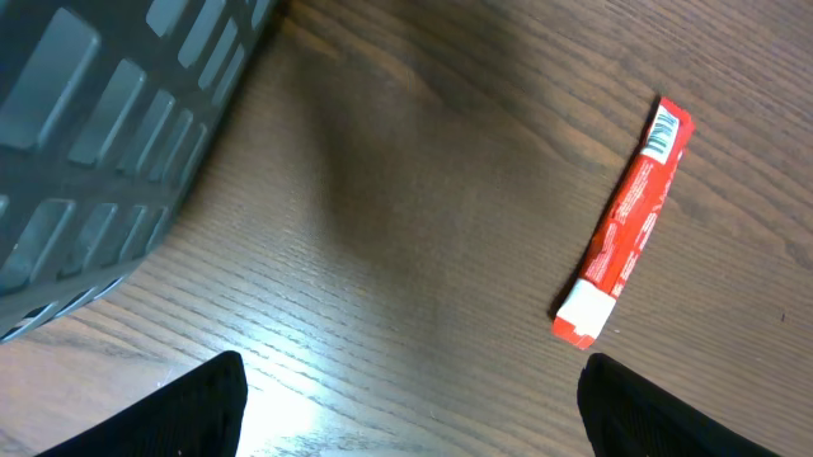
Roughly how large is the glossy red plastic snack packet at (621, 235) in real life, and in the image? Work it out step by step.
Physical span ≈ 15.5 cm
Edge pixels: (569, 342), (683, 110)
Span in pixels = sqrt((683 - 569)^2 + (342 - 110)^2) = 258 px
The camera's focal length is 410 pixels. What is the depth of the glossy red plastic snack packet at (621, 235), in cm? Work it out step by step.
Depth = focal length * physical span / span in pixels = 410 * 15.5 / 258 = 24.6 cm
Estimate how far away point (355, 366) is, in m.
0.22
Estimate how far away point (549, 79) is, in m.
0.24
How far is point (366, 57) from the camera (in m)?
0.23
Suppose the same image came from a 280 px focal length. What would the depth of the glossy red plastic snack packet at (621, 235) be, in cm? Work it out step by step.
Depth = focal length * physical span / span in pixels = 280 * 15.5 / 258 = 16.8 cm
